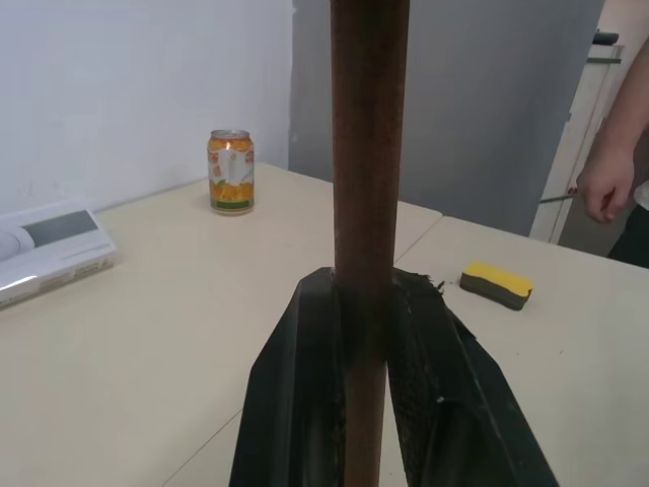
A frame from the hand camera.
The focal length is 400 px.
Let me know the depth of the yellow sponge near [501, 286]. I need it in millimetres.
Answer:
Approximately 399 millimetres.
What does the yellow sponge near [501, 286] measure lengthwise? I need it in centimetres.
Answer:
I'd guess 6.6 centimetres.
